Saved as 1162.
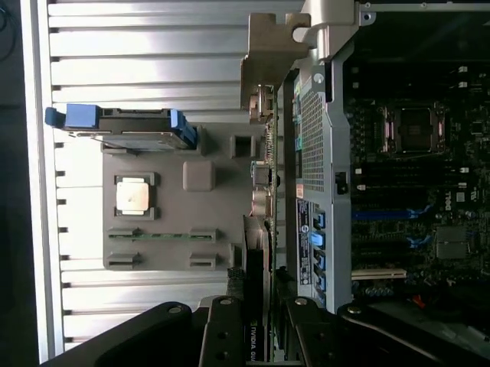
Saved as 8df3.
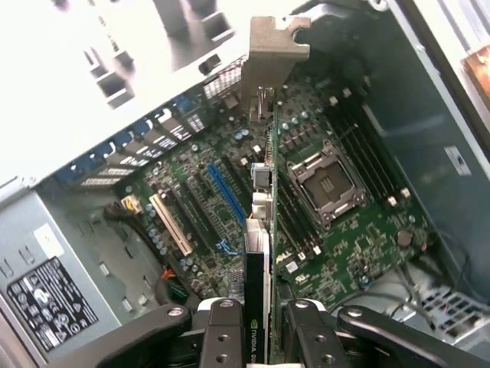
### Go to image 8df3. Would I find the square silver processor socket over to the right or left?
Right.

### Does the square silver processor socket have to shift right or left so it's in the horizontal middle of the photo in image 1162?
Right.

